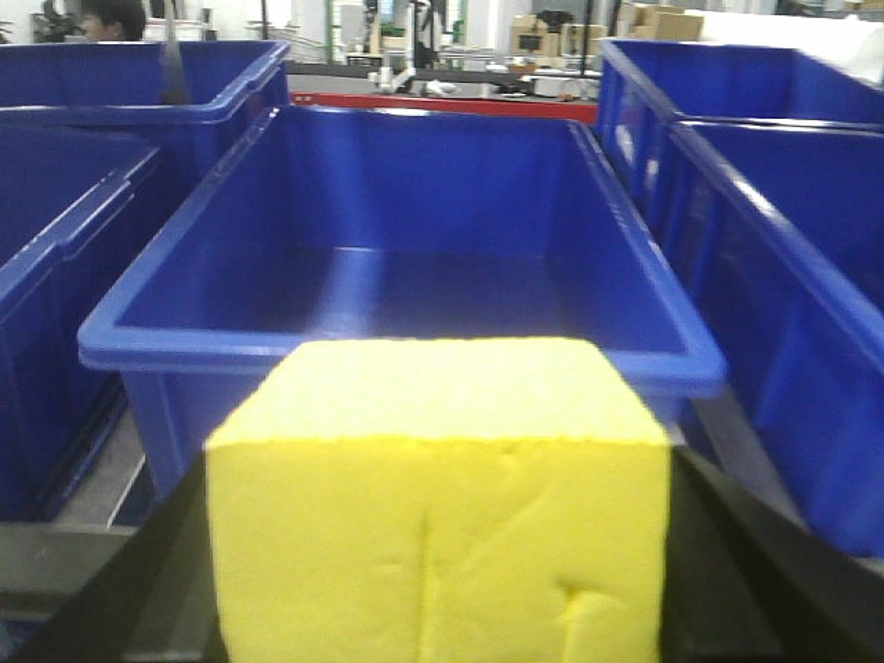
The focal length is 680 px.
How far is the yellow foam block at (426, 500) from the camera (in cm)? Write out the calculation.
Real size ≈ 5.3 cm
Edges: (207, 500), (669, 500)
Apparent size = 669 - 207 = 462 px
Depth = focal length * real size / apparent size = 680 * 5.3 / 462 = 7.8 cm
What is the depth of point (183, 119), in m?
0.667
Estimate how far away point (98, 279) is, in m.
0.524
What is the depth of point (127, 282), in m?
0.419
